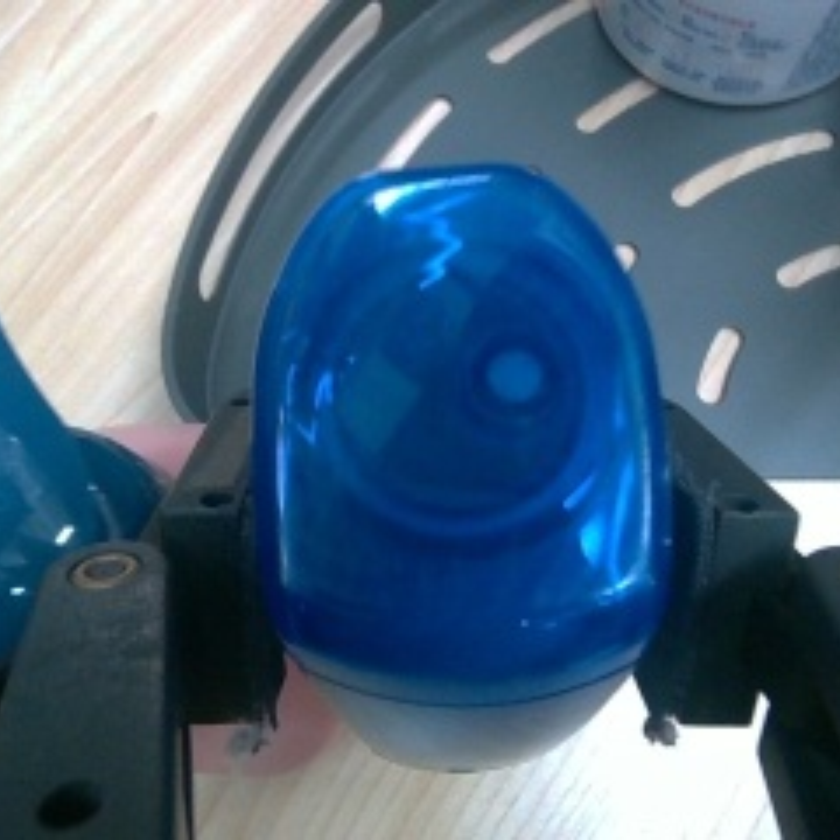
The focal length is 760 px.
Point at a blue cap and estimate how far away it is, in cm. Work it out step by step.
Location: (463, 463)
Edge pixels: (257, 469), (663, 469)
Span in pixels = 663 − 257 = 406 px
True span ≈ 4.2 cm
Distance = focal length × true span / span in pixels = 760 × 4.2 / 406 = 7.9 cm
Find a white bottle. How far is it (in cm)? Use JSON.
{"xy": [726, 50], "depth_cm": 22.2}
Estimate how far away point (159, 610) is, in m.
0.066
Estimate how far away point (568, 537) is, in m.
0.075
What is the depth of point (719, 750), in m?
0.197
